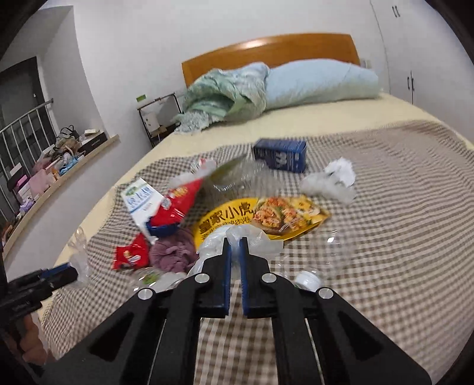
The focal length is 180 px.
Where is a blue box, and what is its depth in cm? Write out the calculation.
Pixel: (280, 158)
Edges: (253, 154), (306, 156)
Span in pixels = sqrt((306 - 253)^2 + (156 - 154)^2) = 53 px
True span: about 13.0 cm
Depth = focal length * true span / span in pixels = 180 * 13.0 / 53 = 44.2 cm
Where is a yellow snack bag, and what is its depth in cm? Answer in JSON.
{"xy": [261, 219], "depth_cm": 26.5}
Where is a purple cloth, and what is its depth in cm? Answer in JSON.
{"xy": [173, 255], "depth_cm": 23.4}
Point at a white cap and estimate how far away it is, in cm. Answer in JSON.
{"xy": [307, 278], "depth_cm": 17.7}
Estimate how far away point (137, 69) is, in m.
1.456
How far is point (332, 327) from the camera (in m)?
0.051
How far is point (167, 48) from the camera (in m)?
1.338
